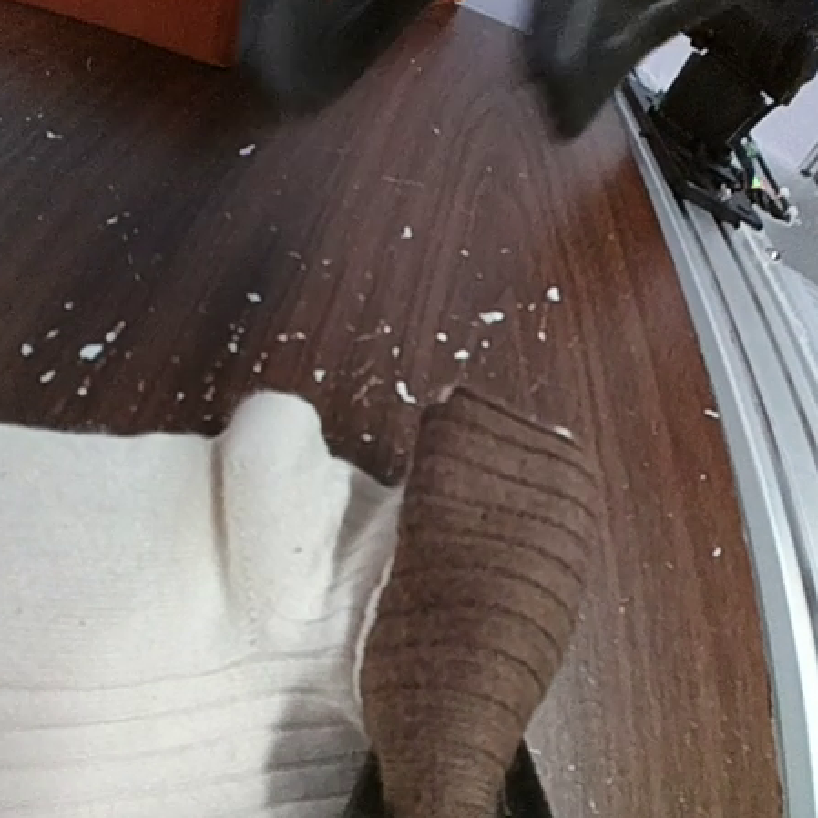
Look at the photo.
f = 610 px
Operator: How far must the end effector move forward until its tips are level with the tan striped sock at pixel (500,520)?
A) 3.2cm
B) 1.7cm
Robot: B
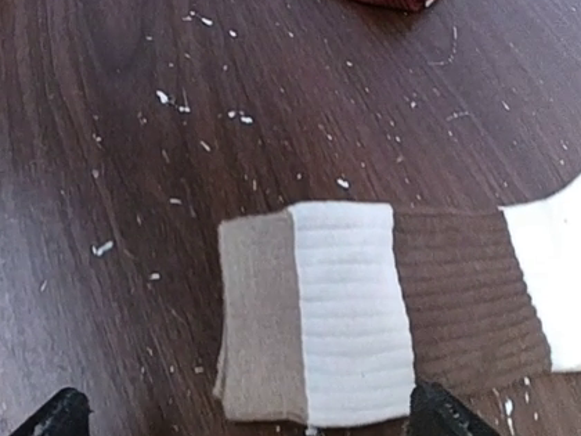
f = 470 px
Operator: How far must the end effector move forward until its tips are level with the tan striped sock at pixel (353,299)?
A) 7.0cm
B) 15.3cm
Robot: A
